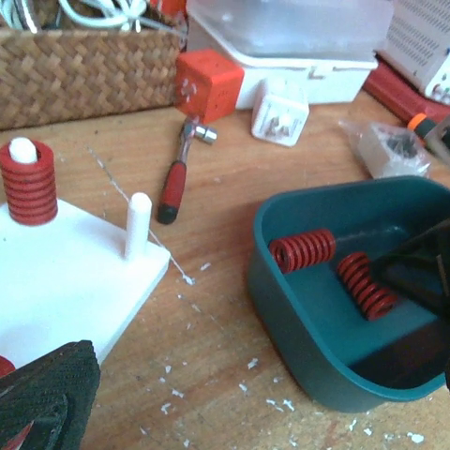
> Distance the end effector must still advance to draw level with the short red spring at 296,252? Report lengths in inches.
Around 7.3 inches to go.
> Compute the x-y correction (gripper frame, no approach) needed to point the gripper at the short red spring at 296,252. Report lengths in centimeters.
It's 1.9 centimeters right and 7.2 centimeters down in the gripper's frame.
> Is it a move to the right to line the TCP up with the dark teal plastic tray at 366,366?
Yes
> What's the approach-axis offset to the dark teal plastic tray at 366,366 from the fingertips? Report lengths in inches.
It's 5.2 inches.
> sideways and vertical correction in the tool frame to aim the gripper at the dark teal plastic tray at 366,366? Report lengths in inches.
It's 2.8 inches right and 5.4 inches down.
